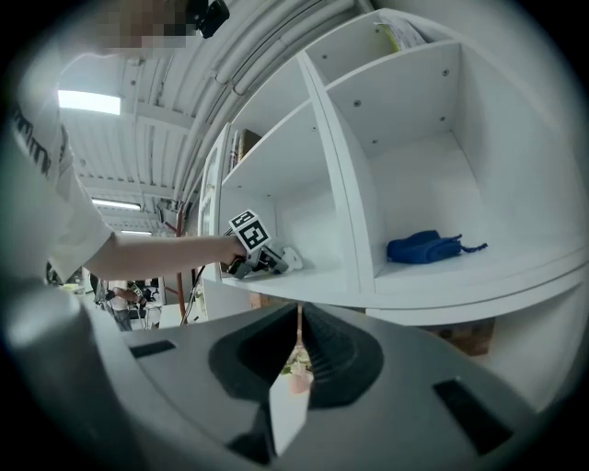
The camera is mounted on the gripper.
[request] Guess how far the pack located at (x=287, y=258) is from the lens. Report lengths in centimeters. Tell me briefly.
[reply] The camera is separated from the pack located at (x=287, y=258) by 43.4 centimeters.
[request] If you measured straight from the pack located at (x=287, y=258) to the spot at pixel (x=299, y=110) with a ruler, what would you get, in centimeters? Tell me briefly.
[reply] Going straight from the pack located at (x=287, y=258) to the spot at pixel (x=299, y=110) covers 38.1 centimeters.
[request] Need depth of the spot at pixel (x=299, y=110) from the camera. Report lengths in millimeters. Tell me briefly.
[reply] From where the picture was taken, the spot at pixel (x=299, y=110) is about 207 millimeters away.
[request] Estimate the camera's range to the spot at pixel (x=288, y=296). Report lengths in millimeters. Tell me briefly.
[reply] From the viewpoint of this photo, the spot at pixel (x=288, y=296) is 192 millimeters away.
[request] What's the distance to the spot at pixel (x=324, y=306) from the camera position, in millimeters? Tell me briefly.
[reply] The spot at pixel (x=324, y=306) is at a depth of 97 millimeters.
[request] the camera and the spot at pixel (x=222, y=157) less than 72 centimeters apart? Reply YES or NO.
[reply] YES
